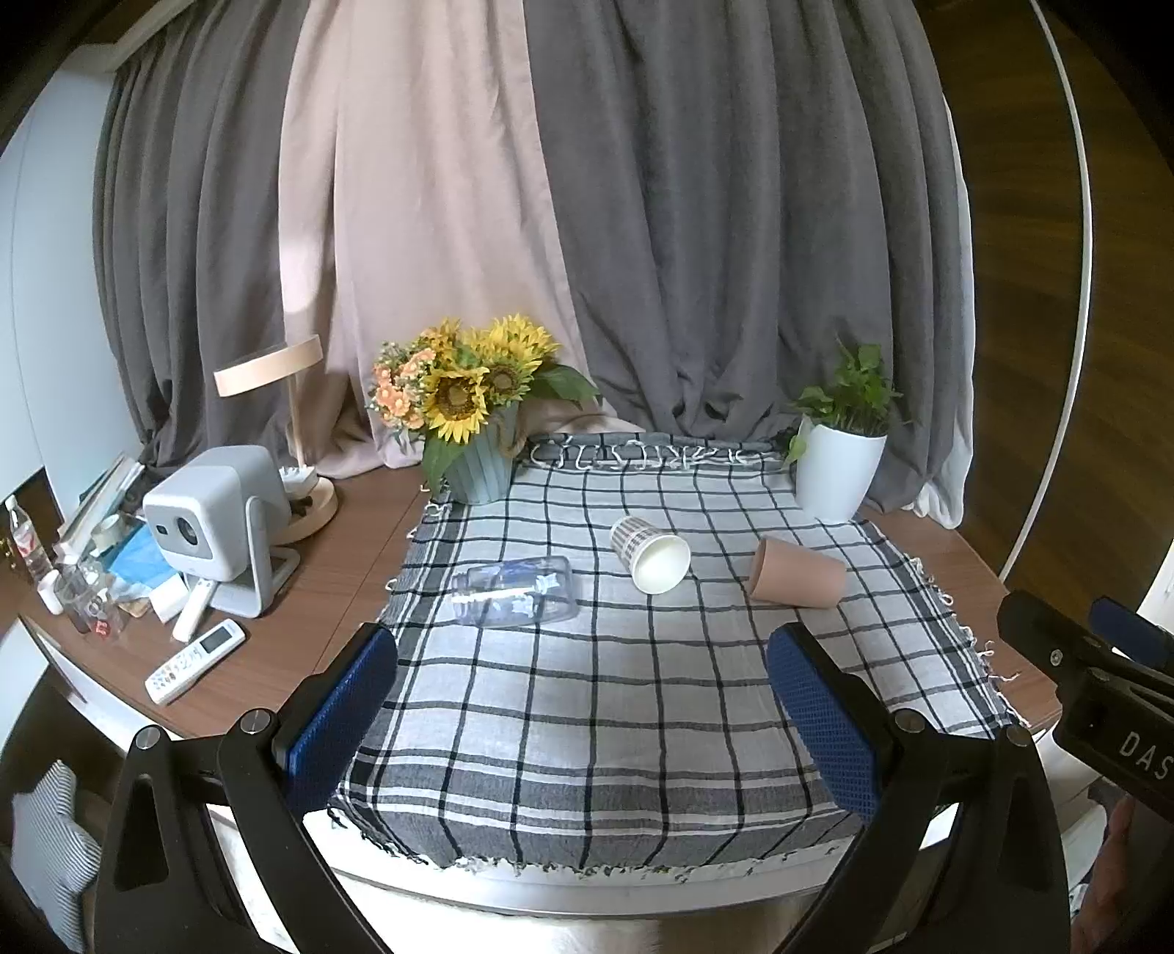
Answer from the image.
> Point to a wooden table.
x=338, y=580
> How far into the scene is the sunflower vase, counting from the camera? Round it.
25 inches
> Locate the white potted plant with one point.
x=841, y=463
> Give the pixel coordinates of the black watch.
no black watch in this image
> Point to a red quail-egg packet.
no red quail-egg packet in this image
